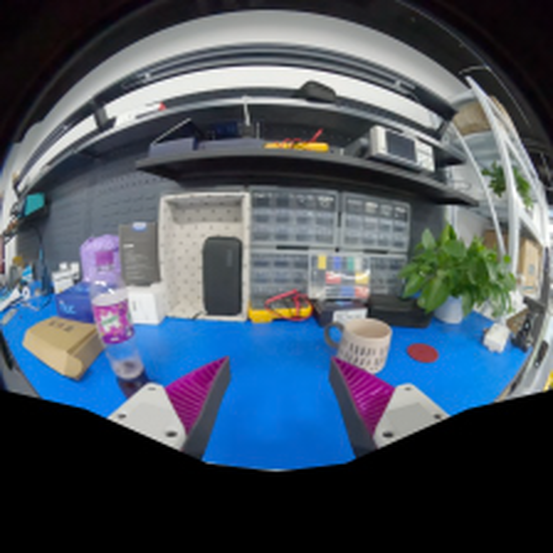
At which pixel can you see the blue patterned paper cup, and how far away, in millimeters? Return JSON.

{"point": null, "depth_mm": null}

Judge whether the point at <169, 161> lies more than 200 mm away from the camera. Return JSON.

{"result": true}

please estimate depth for the blue table at <272, 396>
Answer in millimeters. Roughly is fine. Return JSON.

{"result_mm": 311}

